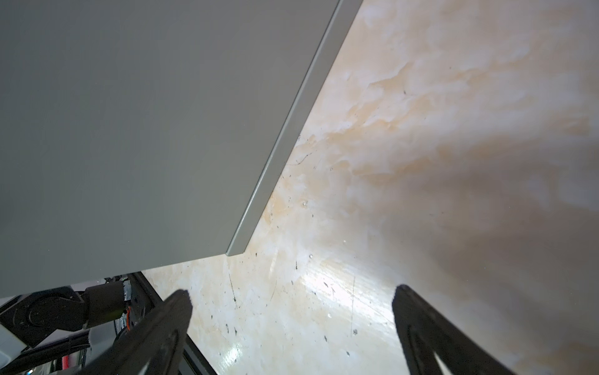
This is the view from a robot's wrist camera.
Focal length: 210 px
The surface at (50,328) is at a depth of 30.2 centimetres.
Of the surface at (230,254) and the surface at (209,80), the camera is closer to the surface at (209,80).
The front-to-back separation from the surface at (528,282) back to the surface at (439,107) is 2.8 centimetres.
The distance of the surface at (415,146) from the surface at (528,282) is about 7.8 centimetres.
In the depth comparison of the surface at (305,301) and the surface at (415,146), the closer one is the surface at (415,146).
